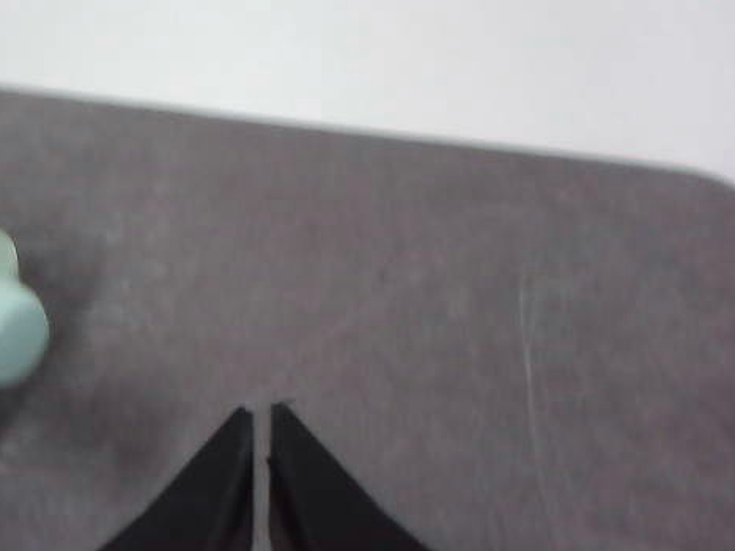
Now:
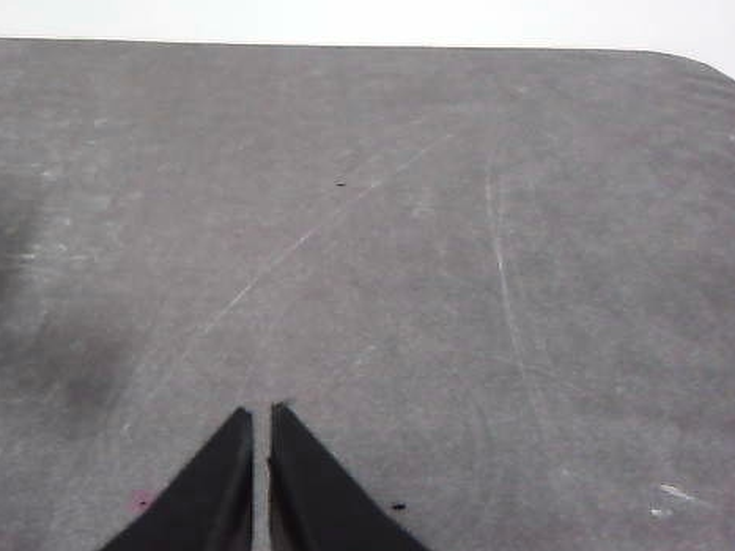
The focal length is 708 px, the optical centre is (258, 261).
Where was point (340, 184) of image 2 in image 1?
[381, 275]
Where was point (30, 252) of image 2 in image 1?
[90, 313]
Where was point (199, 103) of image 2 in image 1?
[253, 179]
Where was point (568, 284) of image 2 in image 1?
[592, 400]
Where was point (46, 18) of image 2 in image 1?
[118, 82]
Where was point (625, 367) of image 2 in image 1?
[640, 490]
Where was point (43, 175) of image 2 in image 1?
[106, 237]
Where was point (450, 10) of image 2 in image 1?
[499, 112]
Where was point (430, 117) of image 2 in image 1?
[471, 215]
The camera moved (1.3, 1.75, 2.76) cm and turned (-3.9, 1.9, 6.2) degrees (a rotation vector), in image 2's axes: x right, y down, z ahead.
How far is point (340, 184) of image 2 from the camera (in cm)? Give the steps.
In image 1: (381, 275)
Lens distortion: small
Without the rotation = (381, 275) rotated by (3.9, -1.9, -6.2) degrees = (355, 215)
Parallax in y = 215 − 184 = 31 px
Pixels from centre = 215 − 261 = -46 px
Depth = (focal length × move down − pixels from centre × move ahead) / parallax = (708 × 1.75 − (-46) × 2.76) / 31 = (1239 − (-126.96)) / 31 = 1365.96 / 31 = 44.1 cm
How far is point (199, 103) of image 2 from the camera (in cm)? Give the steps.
In image 1: (253, 179)
Lens distortion: small
Without the rotation = (253, 179) rotated by (3.9, -1.9, -6.2) degrees = (218, 132)
Parallax in y = 132 − 103 = 29 px
Pixels from centre = 132 − 261 = -129 px
Depth = (focal length × move down − pixels from centre × move ahead) / parallax = (708 × 1.75 − (-129) × 2.76) / 29 = (1239 − (-356.04)) / 29 = 1595.04 / 29 = 55.0 cm
